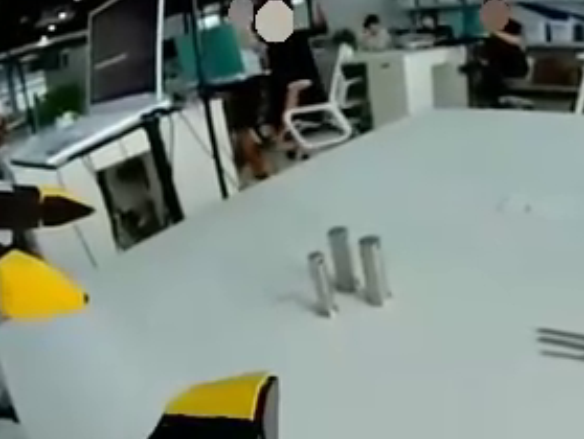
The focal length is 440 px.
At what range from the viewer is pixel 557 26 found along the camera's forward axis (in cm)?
419.9

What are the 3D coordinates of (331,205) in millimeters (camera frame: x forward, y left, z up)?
(655, -59, 20)

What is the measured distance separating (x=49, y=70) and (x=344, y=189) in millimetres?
4976

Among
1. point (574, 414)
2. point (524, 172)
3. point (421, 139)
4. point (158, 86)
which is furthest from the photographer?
point (421, 139)

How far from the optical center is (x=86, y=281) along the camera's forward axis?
0.57 metres

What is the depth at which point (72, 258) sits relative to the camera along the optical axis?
75.55 inches

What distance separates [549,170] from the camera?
2.009 ft

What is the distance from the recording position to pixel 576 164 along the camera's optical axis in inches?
24.21

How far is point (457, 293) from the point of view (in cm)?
39.1

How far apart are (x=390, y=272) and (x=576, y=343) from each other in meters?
0.21

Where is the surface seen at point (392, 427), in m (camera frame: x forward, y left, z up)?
(0.271, -0.059, -0.142)

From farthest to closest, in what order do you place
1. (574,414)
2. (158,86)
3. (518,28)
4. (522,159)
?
(518,28) > (158,86) > (522,159) > (574,414)

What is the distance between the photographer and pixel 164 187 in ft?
3.32

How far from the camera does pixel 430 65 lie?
11.768 feet

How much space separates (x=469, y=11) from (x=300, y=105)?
228.1 centimetres

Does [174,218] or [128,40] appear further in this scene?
[174,218]

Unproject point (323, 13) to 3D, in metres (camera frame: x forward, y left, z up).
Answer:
(5.823, -0.327, 2.906)

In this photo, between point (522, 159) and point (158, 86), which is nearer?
point (522, 159)

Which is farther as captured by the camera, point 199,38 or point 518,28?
point 518,28

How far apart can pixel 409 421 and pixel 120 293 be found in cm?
38.9

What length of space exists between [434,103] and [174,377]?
151.45 inches

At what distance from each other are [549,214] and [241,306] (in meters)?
0.38

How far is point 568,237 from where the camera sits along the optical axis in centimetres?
42.5
